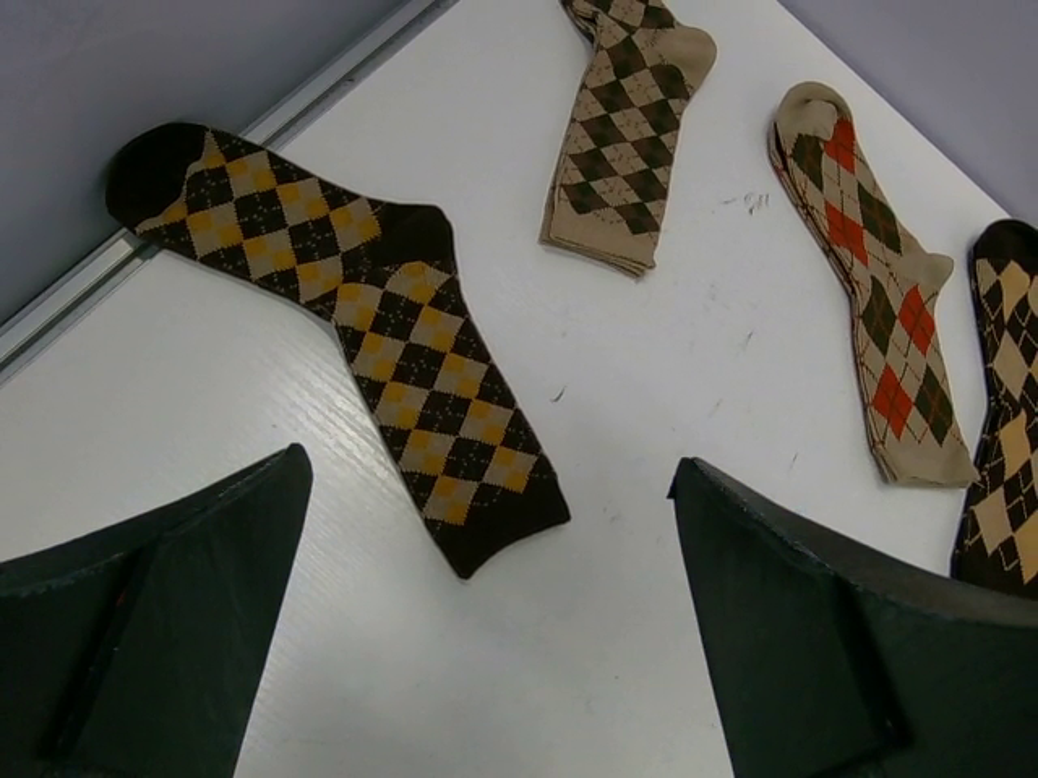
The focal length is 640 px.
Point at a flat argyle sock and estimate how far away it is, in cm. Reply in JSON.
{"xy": [373, 316], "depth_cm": 35.2}
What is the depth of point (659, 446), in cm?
39.4
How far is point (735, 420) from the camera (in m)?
0.412
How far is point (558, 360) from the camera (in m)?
0.389
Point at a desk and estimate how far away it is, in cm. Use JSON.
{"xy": [617, 406], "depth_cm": 39.3}
